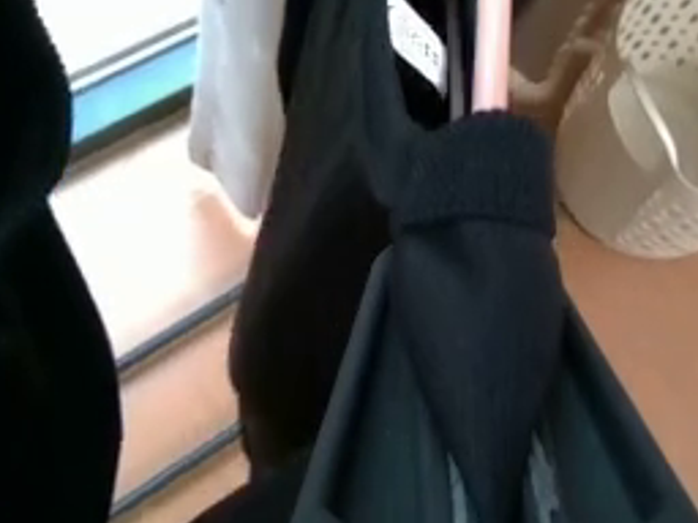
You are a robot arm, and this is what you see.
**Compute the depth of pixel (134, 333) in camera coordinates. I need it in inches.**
~51.6 in

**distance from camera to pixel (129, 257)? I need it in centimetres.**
~135.0 cm

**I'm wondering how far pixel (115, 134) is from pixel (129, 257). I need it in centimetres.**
~19.0 cm

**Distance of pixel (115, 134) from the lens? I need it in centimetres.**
~138.0 cm

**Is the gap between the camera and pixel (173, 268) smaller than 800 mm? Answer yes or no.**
no

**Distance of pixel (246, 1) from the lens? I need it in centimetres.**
~84.5 cm

